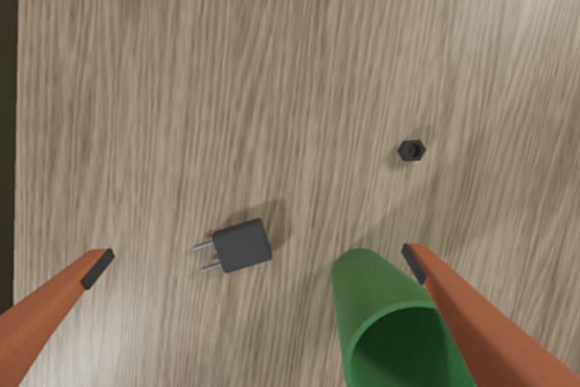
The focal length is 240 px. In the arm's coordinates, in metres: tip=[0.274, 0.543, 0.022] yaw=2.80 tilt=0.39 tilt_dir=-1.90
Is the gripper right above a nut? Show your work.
Nut: pixel (417, 152)
Going straight down, the gripper lands at: (272, 195)
Error right in the image ≈ 0.113 m
Error up in the image ≈ 0.033 m
Image right, in the arm's axes = (cos(yaw), sin(yaw)) = (cos(2.80), sin(2.80)) = (-0.942, 0.335)
Image up, in the arm's axes = (-sin(yaw), cos(yaw)) = (-0.335, -0.942)
Move = error right · image right + error up · image up = 0.113 · (-0.942, 0.335) + 0.033 · (-0.335, -0.942) = (-0.118, 0.007) m
New position = tip + move = (0.274, 0.543) + (-0.118, 0.007) = (0.156, 0.550) m
Distance to move = √((-0.118)² + 0.007²) = 0.118 m
Lined up (within 0.02 m)? 0.118 ≥ 0.02, so no
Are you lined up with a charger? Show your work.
Charger: pixel (238, 246)
Going straight down, the gripper lands at: (272, 195)
Error right in the image ≈ -0.026 m
Error up in the image ≈ -0.037 m
Image right, in the arm's axes = (cos(yaw), sin(yaw)) = (cos(2.80), sin(2.80)) = (-0.942, 0.335)
Image up, in the arm's axes = (-sin(yaw), cos(yaw)) = (-0.335, -0.942)
Move = error right · image right + error up · image up = -0.026 · (-0.942, 0.335) + (-0.037) · (-0.335, -0.942) = (0.037, 0.026) m
New position = tip + move = (0.274, 0.543) + (0.037, 0.026) = (0.311, 0.569) m
Distance to move = √(0.037² + 0.026²) = 0.045 m
Lined up (within 0.02 m)? 0.045 ≥ 0.02, so no
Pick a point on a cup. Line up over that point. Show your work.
Cup: pixel (398, 341)
Going straight down, the gripper lands at: (272, 195)
Error right in the image ≈ 0.083 m
Error up in the image ≈ -0.091 m
Image right, in the arm's axes = (cos(yaw), sin(yaw)) = (cos(2.80), sin(2.80)) = (-0.942, 0.335)
Image up, in the arm's axes = (-sin(yaw), cos(yaw)) = (-0.335, -0.942)
Move = error right · image right + error up · image up = 0.083 · (-0.942, 0.335) + (-0.091) · (-0.335, -0.942) = (-0.048, 0.114) m
New position = tip + move = (0.274, 0.543) + (-0.048, 0.114) = (0.226, 0.657) m
Distance to move = √((-0.048)² + 0.114²) = 0.124 m
Lined up before the move (within 0.02 m)? 0.124 ≥ 0.02, so no
